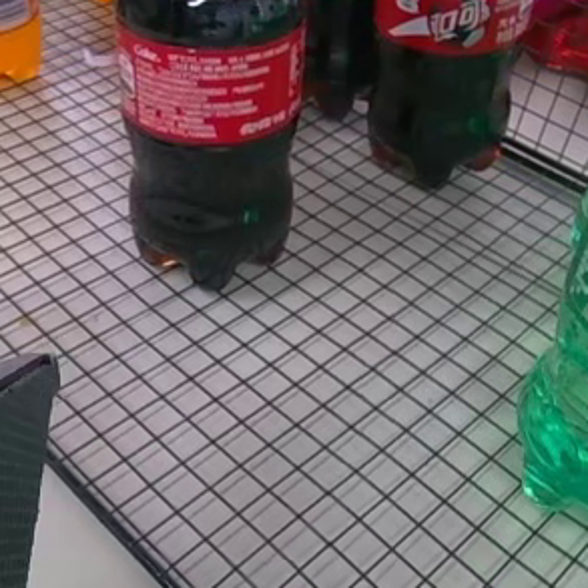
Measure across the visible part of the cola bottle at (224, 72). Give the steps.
Physical size ≈ 6.0 cm
Endpoints: (121, 72), (302, 72)
Size in the image = 302 - 121 = 181 px
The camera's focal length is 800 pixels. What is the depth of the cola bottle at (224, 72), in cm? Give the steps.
Distance = focal length · physical size / size in the image = 800 · 6.0 / 181 = 26.5 cm
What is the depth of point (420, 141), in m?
0.343
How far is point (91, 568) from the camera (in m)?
0.232
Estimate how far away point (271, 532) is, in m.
0.243
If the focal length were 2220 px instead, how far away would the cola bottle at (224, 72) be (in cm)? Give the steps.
Distance = focal length · physical size / size in the image = 2220 · 6.0 / 181 = 73.6 cm
